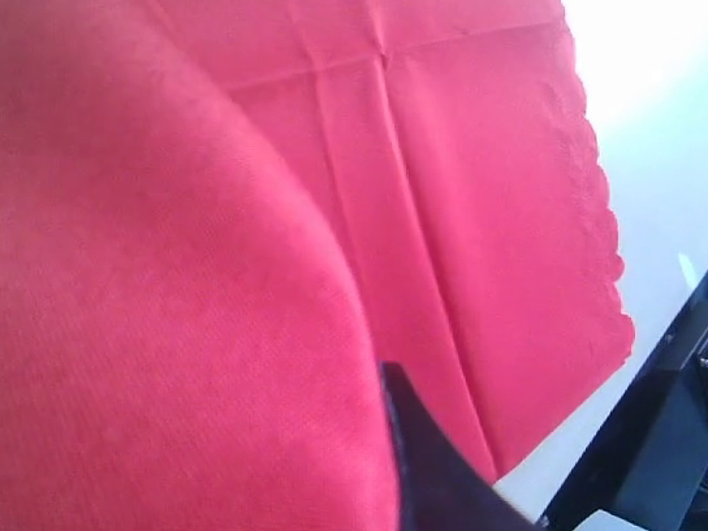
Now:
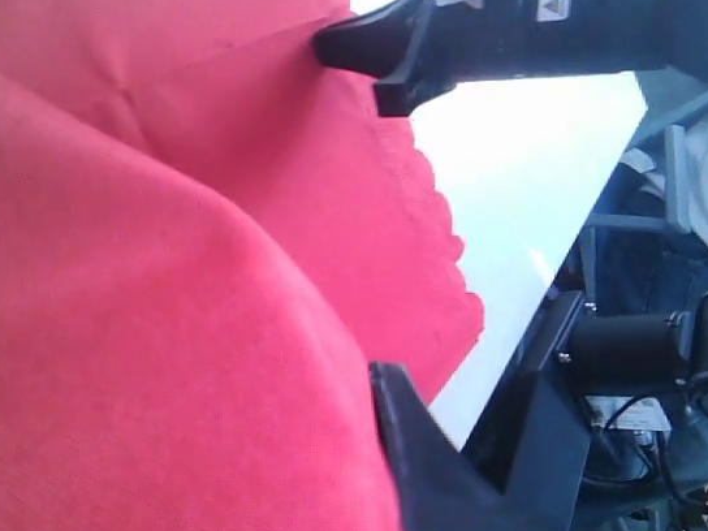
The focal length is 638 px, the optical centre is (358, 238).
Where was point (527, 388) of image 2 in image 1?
[664, 386]
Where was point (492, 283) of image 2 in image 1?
[644, 278]
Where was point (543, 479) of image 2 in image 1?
[664, 477]
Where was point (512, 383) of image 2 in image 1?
[648, 378]
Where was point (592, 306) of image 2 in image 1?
out of view
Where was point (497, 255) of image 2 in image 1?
[651, 252]
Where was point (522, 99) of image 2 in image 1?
[692, 102]
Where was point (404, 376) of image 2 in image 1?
on the gripper
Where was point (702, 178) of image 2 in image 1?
out of view
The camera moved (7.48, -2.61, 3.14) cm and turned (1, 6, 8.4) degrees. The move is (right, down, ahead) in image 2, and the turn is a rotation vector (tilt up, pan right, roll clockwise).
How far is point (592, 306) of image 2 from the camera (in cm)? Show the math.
Same point in image 1: out of view, so can't triangulate
Estimated depth ≈ 59.9 cm
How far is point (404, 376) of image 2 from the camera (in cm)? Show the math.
Same point in image 1: it moves with the camera, so can't triangulate
Estimated depth ≈ 10.9 cm
